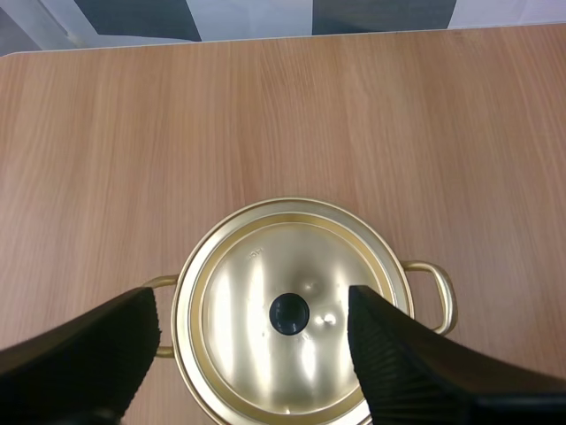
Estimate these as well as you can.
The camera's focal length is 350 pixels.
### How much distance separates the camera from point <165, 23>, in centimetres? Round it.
Around 44 cm.

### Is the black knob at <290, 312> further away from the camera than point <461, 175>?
No

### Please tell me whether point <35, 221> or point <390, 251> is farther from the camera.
That would be point <35, 221>.

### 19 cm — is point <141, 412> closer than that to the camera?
No

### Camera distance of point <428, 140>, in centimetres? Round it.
About 36 cm from the camera.

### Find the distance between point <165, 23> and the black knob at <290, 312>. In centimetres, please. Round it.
It comes to 41 cm.

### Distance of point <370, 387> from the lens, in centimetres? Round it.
Point <370, 387> sits about 9 cm away.

